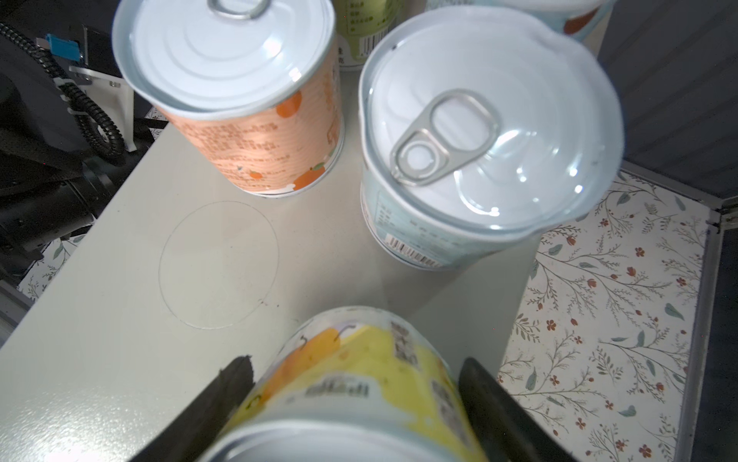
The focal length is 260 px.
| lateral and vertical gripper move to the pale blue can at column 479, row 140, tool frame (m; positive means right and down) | (0.037, -0.074) |
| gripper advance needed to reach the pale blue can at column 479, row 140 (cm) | 1.5 |
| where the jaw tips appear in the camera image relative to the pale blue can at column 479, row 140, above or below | below |
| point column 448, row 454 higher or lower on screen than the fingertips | lower |
